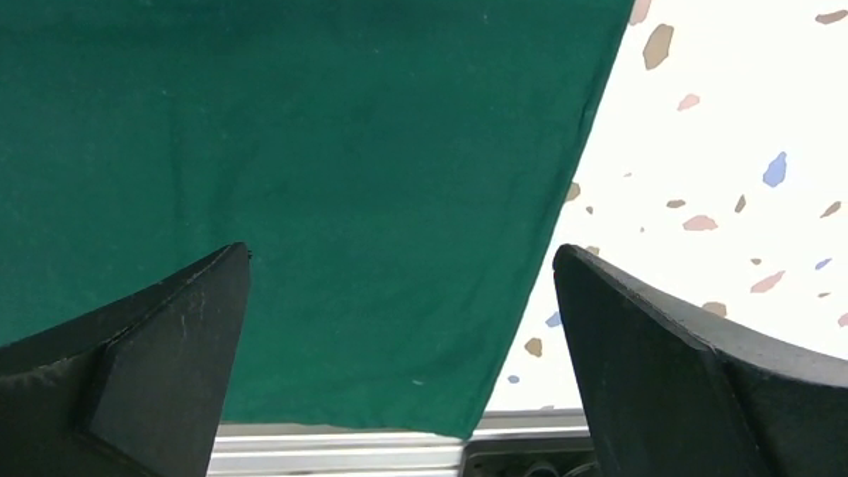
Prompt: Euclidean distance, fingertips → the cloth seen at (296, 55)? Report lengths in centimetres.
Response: 11.3 cm.

